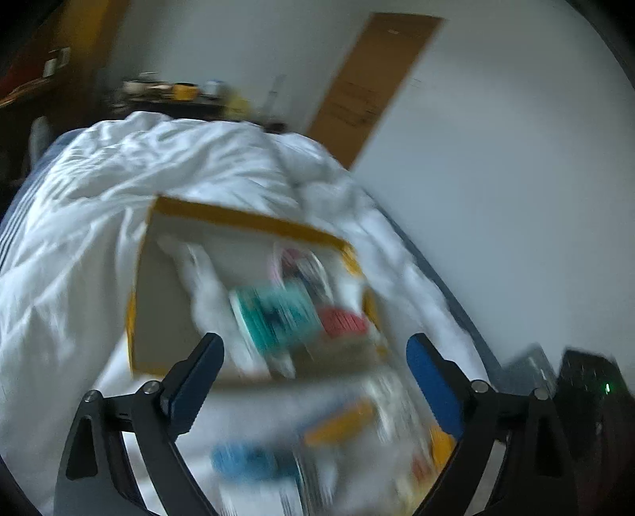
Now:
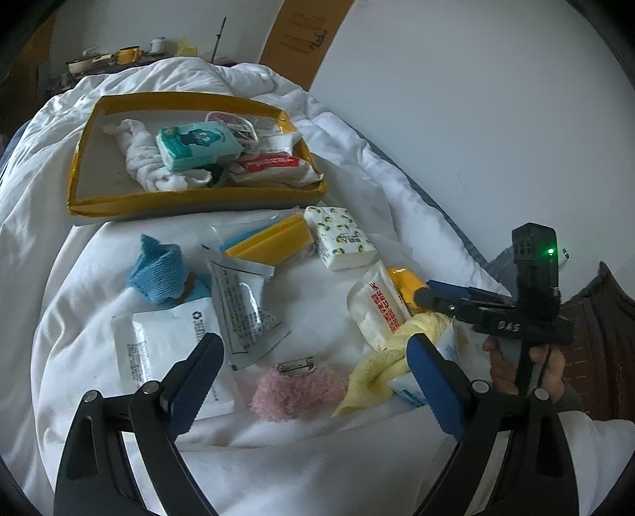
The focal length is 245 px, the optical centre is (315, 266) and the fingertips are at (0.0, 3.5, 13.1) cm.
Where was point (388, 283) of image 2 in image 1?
[425, 451]
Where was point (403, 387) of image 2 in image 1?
out of view
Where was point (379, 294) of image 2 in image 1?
[417, 462]
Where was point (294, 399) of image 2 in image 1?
out of view
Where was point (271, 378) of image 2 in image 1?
out of view
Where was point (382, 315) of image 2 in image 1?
[415, 477]
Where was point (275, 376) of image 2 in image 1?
out of view
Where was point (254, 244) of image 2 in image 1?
[329, 433]
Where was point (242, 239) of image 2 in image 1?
[316, 425]
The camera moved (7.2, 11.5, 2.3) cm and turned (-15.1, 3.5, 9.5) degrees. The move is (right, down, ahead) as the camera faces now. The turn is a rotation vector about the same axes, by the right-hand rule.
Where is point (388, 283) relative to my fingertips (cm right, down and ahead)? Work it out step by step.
In image 1: (425, 451)
Lens distortion: too large to triangulate
Depth ≈ 23.0 cm
Right of the camera ≈ 7.1 cm
Down from the camera ≈ 1.6 cm
From the fingertips = (right, down, depth) − fingertips = (7.1, 1.6, 23.0) − (0.0, 3.5, 13.1) = (7.1, -1.9, 9.9) cm
Between the fingers? no
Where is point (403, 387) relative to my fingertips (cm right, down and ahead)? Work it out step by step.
In image 1: out of view, so can't triangulate
Depth ≈ 15.6 cm
Right of the camera ≈ 6.5 cm
Down from the camera ≈ 8.9 cm
From the fingertips = (right, down, depth) − fingertips = (6.5, 8.9, 15.6) − (0.0, 3.5, 13.1) = (6.5, 5.4, 2.5) cm
Between the fingers? no
